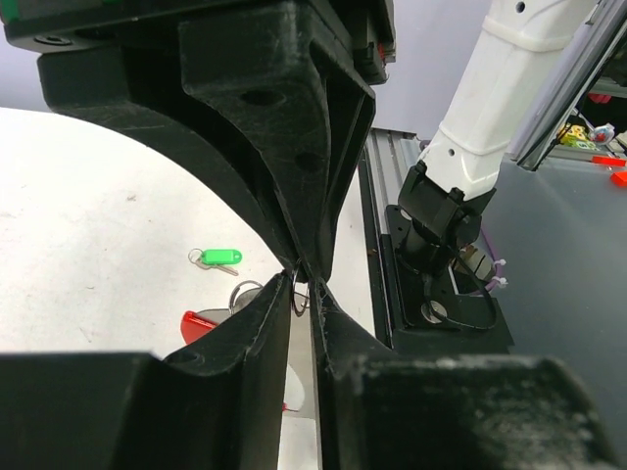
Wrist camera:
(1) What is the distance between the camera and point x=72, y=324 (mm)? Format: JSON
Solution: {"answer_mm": 384}
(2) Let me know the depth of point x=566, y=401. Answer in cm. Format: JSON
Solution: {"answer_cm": 3.1}
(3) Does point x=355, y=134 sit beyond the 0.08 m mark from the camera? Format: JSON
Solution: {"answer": true}
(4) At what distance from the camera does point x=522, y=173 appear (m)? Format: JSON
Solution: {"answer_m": 0.679}
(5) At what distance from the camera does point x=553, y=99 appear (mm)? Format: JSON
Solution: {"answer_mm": 619}
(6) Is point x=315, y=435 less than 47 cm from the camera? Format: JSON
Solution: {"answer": true}
